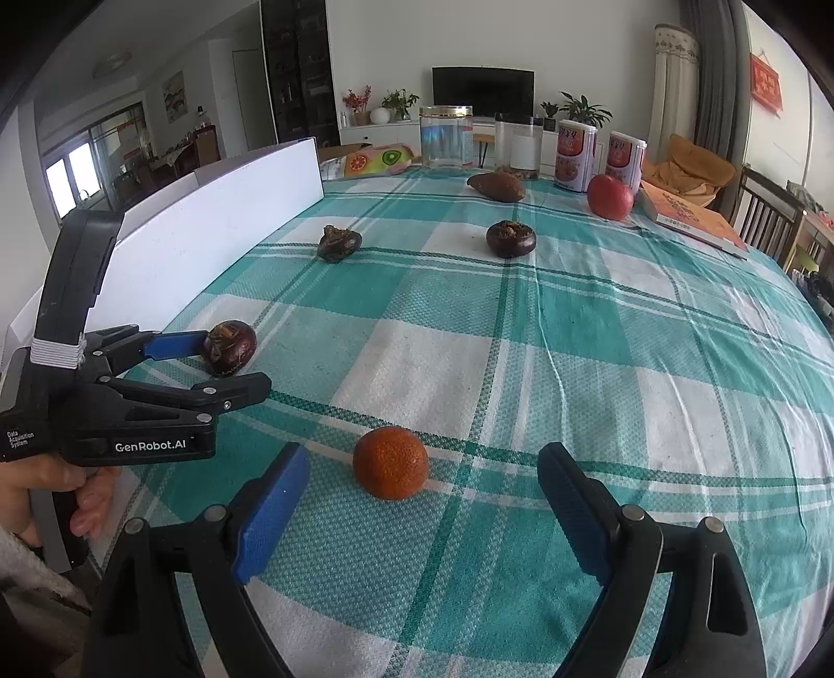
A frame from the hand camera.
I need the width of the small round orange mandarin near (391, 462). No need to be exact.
roughly 3 cm
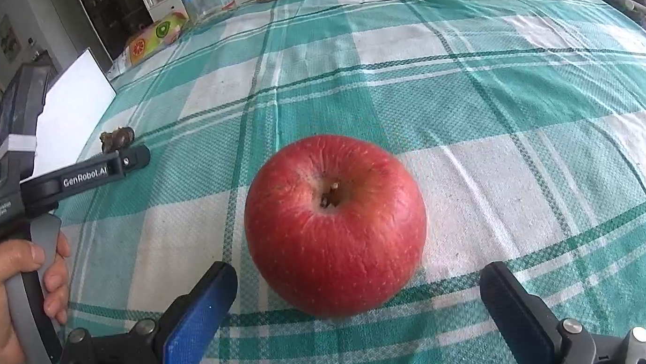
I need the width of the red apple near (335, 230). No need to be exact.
roughly 6 cm
